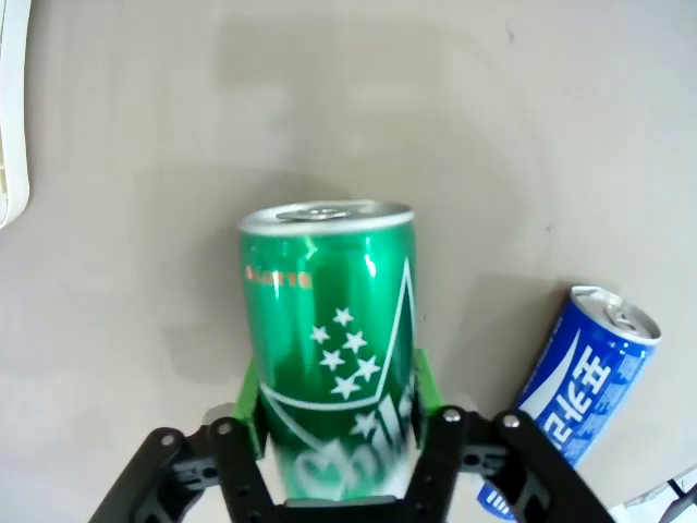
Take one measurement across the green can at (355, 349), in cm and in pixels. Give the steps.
Actual span: about 5.1 cm
Endpoints: (253, 351), (414, 348)
Apparent span = sqrt((414 - 253)^2 + (351 - 348)^2) = 161 px
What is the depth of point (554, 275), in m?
0.163
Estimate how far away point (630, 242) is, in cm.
16.1
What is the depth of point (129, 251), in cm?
13.5
